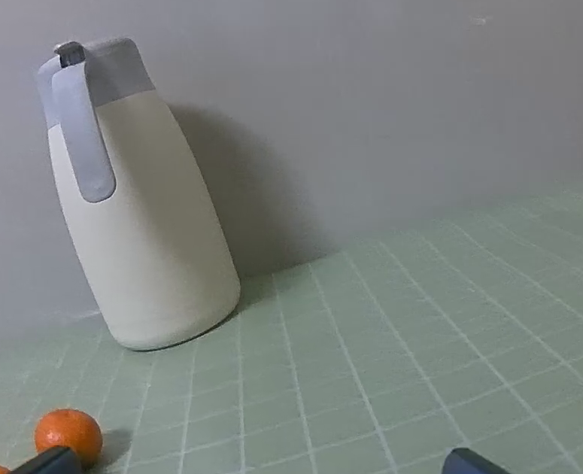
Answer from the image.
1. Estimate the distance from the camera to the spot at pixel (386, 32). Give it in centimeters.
Around 55 cm.
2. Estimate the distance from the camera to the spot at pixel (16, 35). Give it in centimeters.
Around 52 cm.
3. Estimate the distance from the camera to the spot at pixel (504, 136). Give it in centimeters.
Around 57 cm.
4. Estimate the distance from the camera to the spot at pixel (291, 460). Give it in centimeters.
Around 27 cm.
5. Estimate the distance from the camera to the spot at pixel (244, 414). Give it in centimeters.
Around 33 cm.
